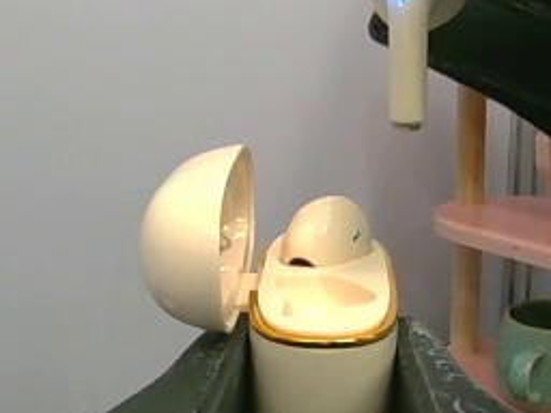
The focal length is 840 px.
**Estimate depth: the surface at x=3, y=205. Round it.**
Approximately 69 centimeters.

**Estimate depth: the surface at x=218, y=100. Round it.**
Approximately 78 centimeters.

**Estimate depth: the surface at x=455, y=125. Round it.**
Approximately 95 centimeters.

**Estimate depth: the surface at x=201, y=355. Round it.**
Approximately 12 centimeters.

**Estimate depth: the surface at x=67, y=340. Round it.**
Approximately 74 centimeters.

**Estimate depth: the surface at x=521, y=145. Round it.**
Approximately 98 centimeters.

